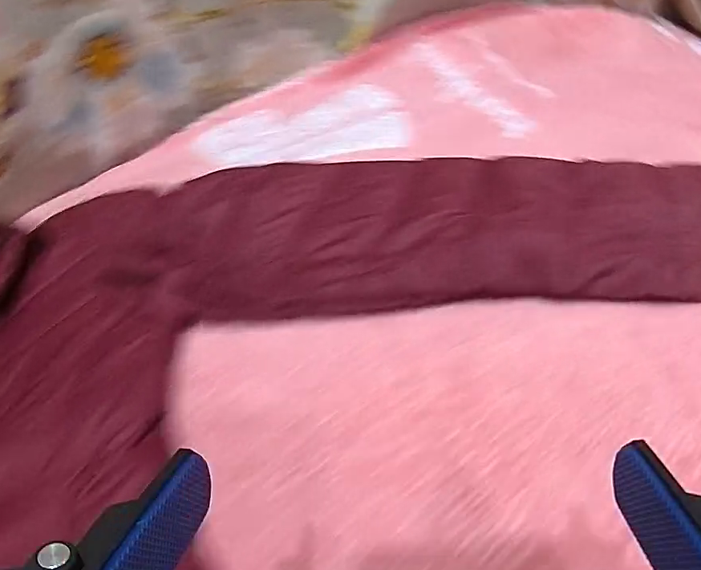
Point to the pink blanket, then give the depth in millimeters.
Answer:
[569, 425], 181 millimeters

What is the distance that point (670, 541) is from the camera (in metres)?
0.069

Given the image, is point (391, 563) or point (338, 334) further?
point (338, 334)

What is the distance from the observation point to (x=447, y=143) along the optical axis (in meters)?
0.394

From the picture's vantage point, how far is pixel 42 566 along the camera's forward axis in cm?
6.1

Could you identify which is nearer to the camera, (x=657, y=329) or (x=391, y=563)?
(x=391, y=563)

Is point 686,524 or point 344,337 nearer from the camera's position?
point 686,524

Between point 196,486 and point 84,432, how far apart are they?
0.180m

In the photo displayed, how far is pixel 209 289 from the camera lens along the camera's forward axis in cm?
31.5

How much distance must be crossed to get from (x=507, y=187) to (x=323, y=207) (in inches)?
5.10

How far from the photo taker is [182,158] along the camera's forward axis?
54.3 cm

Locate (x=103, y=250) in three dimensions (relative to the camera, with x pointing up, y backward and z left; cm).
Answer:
(3.1, -38.9, 21.5)

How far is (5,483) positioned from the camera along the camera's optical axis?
0.226 metres

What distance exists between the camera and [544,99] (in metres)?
0.417

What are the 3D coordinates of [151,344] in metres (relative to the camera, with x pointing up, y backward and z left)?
(-0.035, -0.281, 0.122)

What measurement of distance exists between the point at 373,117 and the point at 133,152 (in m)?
0.333

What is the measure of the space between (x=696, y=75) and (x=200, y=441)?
0.564 metres

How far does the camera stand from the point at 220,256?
13.11 inches
